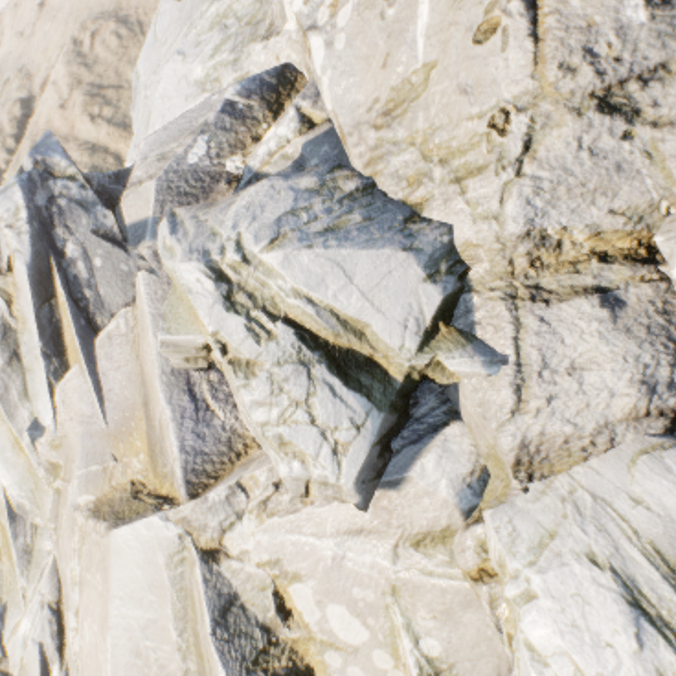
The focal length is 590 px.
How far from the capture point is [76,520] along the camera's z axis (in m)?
13.2

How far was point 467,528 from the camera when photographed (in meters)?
9.60

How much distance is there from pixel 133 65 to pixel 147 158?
16.5 metres

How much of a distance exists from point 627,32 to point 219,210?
288 inches

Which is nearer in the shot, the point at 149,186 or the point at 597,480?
the point at 597,480

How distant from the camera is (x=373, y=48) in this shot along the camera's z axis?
34.7ft

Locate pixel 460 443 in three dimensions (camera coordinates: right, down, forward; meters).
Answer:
(1.94, 1.71, 9.78)

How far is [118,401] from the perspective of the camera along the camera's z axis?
13.0 meters

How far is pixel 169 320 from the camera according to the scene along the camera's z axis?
11.2 metres

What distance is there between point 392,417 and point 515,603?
3.15 m

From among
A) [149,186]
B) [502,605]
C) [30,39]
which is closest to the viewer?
[502,605]

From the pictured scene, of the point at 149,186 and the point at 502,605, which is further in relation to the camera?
the point at 149,186

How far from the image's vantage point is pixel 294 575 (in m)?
10.8

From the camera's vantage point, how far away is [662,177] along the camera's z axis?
8407mm

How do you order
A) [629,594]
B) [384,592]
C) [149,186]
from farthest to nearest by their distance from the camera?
[149,186] > [384,592] > [629,594]

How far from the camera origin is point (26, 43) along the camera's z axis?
3971cm

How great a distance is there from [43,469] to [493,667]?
36.7 feet

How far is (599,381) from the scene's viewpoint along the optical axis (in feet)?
28.4

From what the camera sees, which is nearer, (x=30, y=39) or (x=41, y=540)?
(x=41, y=540)

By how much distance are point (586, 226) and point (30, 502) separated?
14.7 m

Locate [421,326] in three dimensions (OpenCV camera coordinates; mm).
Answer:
(1280, -197, 9391)

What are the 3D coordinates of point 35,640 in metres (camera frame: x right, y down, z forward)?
(-7.53, 7.49, 14.16)

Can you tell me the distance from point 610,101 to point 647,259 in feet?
7.56
